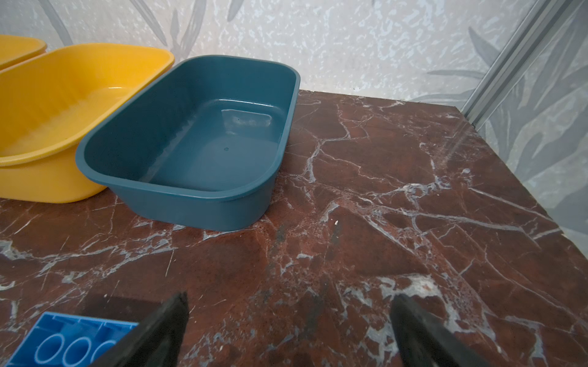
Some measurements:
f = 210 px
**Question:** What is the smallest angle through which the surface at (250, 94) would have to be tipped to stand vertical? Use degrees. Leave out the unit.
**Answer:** 12

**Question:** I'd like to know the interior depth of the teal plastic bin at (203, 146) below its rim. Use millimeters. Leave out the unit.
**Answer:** 63

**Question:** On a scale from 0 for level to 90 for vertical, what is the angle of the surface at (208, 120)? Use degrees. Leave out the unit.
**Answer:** 2

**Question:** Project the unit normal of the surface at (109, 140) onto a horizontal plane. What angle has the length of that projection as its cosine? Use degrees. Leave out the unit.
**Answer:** 9

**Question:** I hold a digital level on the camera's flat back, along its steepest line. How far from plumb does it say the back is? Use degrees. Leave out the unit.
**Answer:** 47

